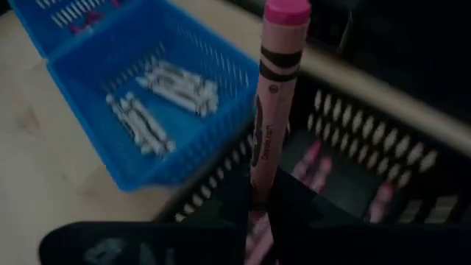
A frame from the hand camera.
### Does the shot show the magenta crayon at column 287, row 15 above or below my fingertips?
Above

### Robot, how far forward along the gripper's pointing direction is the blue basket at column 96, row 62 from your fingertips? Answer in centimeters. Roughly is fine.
Roughly 13 cm

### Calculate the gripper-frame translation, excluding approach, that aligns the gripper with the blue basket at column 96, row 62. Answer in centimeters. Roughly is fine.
14 cm left, then 4 cm up

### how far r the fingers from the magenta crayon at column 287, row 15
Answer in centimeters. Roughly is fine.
Roughly 8 cm

